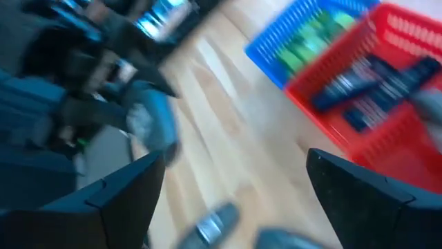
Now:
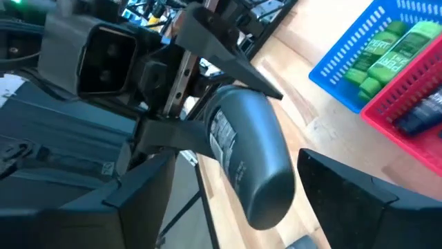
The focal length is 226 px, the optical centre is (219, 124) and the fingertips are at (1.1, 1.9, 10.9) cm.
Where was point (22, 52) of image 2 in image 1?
out of view
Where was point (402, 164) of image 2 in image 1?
[312, 136]
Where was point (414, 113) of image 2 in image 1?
[325, 93]
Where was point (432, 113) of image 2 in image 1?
[339, 94]
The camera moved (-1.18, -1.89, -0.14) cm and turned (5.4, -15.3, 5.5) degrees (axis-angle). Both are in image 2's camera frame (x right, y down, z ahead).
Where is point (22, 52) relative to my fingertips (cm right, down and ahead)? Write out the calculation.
Same point in image 1: out of view, so can't triangulate
Depth ≈ 16.0 cm
Right of the camera ≈ -14.1 cm
Down from the camera ≈ -5.1 cm
Offset = (right, down, depth) - fingertips = (-14.1, -5.1, 16.0) - (1.1, 1.9, 10.9) = (-15.2, -7.0, 5.1) cm
Between the fingers? no
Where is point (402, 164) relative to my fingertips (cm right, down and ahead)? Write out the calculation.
Same point in image 1: (312, 136)
Lens distortion: small
With the camera's turn undone = (312, 136) rotated by (-5.4, 15.3, -5.5) degrees = (397, 148)
Shift in y = 148 - 164 = -16 px
Pixels from centre = 148 - 124 = 24 px
Depth = (focal length × move down - pixels from centre × move ahead) / shift = (226 × (-1.89) - 24 × (-0.14)) / (-16) = (-427.14 - (-3.36)) / (-16) = -423.78 / (-16) = 26.5 cm
Right of the camera ≈ 21.8 cm
Down from the camera ≈ 4.8 cm
Offset = (right, down, depth) - fingertips = (21.8, 4.8, 26.5) - (1.1, 1.9, 10.9) = (20.7, 2.9, 15.6) cm
Between the fingers? no
